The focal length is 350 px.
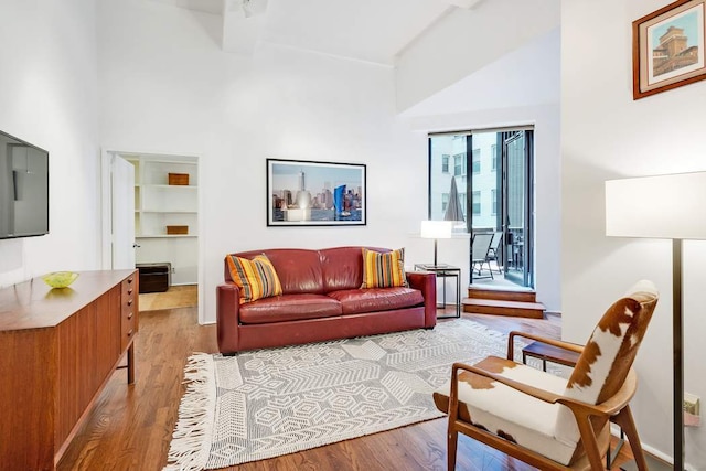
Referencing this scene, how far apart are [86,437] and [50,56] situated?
105 inches

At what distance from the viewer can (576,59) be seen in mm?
2141

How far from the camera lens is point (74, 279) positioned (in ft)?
6.71

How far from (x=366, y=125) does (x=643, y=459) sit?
4.57 m

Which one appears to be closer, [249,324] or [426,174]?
[249,324]

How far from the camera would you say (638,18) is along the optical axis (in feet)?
5.98

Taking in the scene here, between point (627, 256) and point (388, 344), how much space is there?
7.24 ft

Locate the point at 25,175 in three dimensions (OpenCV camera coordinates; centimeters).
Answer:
(-195, -35, 210)

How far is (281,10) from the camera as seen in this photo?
390 centimetres

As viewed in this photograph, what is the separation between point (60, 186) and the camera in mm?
2857

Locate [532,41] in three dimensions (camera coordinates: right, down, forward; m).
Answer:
(1.54, -1.67, 3.03)

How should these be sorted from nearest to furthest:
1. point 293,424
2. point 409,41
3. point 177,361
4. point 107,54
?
point 293,424
point 177,361
point 107,54
point 409,41

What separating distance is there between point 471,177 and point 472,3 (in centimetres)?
246

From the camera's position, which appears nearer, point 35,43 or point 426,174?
point 35,43

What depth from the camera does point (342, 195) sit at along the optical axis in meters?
4.96

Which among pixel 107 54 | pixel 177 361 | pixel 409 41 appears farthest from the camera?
pixel 409 41

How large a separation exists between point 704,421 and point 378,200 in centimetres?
404

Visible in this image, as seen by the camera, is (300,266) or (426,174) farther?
(426,174)

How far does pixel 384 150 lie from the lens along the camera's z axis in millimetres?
5238

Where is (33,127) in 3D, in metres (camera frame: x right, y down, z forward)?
(-2.17, -0.73, 2.40)

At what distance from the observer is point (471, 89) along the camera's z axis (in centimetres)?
421

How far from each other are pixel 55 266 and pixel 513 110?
5.45 meters

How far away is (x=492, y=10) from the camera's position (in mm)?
3373
